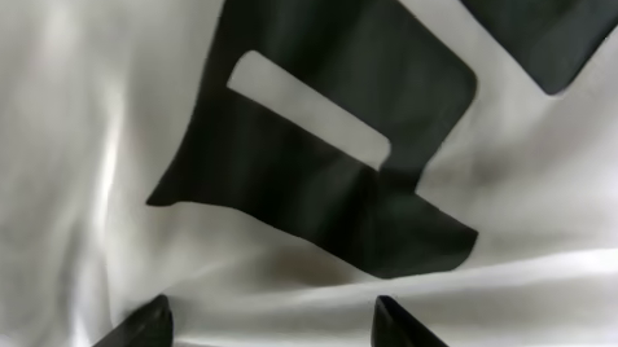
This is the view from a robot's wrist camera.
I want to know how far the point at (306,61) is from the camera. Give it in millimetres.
92 millimetres

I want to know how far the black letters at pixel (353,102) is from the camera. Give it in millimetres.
100 millimetres

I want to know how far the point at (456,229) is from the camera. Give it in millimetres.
121 millimetres

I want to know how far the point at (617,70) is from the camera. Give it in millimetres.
113 millimetres

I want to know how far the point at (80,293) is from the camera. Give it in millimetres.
93 millimetres

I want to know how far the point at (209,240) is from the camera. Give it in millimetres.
100 millimetres

